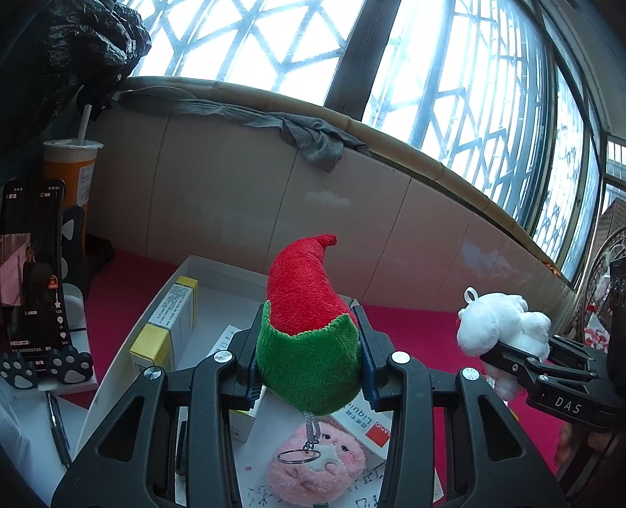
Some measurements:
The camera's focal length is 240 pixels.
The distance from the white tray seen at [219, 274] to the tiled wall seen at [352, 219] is 21.7 cm.
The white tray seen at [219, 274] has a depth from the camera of 31.2 cm.
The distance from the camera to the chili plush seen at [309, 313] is 8.5 cm.
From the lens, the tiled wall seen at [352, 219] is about 37.6 cm away.
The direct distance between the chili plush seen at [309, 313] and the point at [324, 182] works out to 28.8 cm.
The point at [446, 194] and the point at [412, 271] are 18.8 cm apart.
